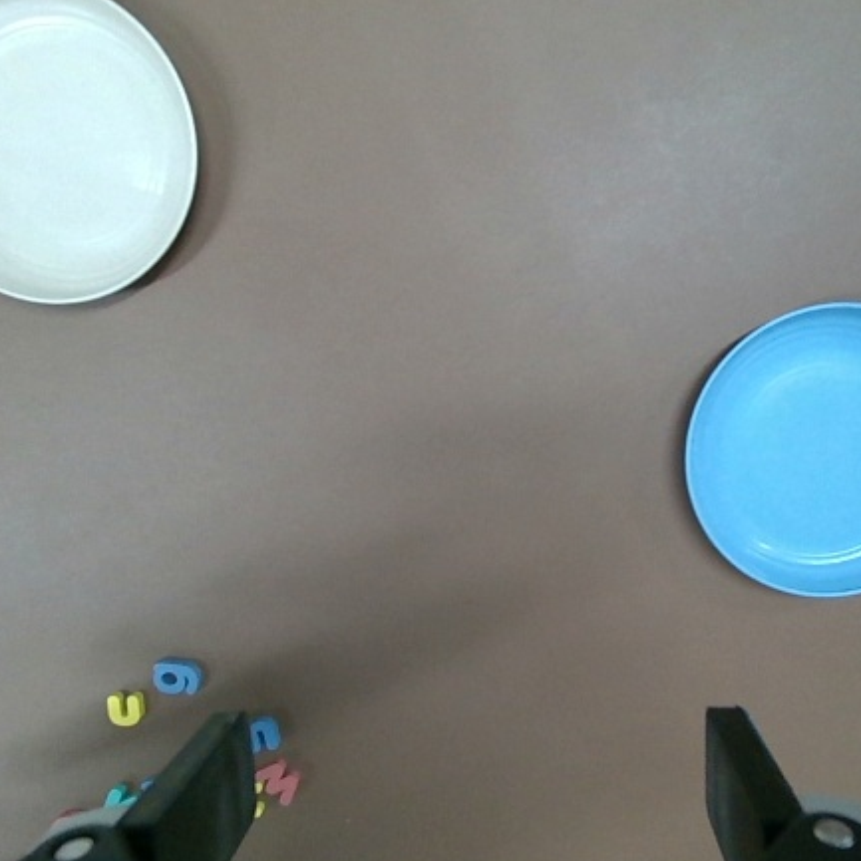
After going 70 centimeters forward, am I still short of the blue plate at pixel <838, 426>?
no
I'm aiming for the blue plate at pixel <838, 426>: left or right from here?
right
how much up/down does the arm need to go, in the tool frame, to face the blue plate at pixel <838, 426> straight on
A rough figure will do.
3 centimeters up
